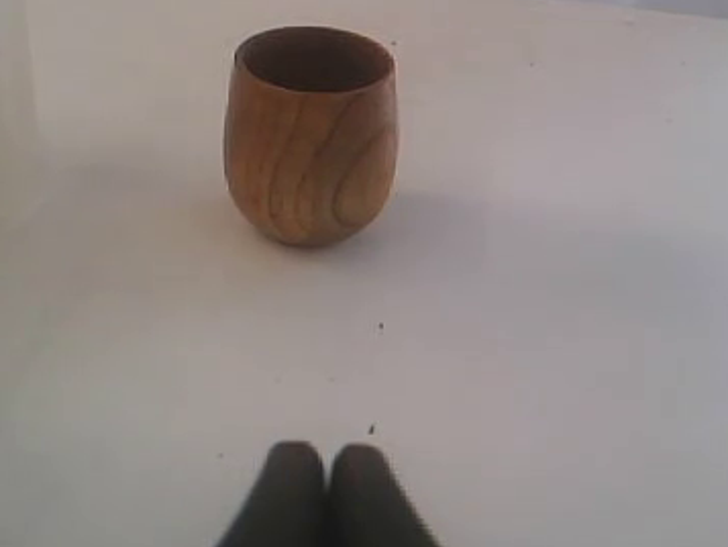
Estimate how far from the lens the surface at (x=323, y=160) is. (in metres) 0.401 metres
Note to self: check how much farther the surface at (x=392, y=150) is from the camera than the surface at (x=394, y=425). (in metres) 0.074 metres
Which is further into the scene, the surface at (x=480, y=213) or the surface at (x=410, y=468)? the surface at (x=480, y=213)
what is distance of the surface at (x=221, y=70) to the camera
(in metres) 0.593 metres
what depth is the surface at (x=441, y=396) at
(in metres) 0.371 metres
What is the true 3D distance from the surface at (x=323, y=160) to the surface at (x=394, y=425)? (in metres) 0.112 metres
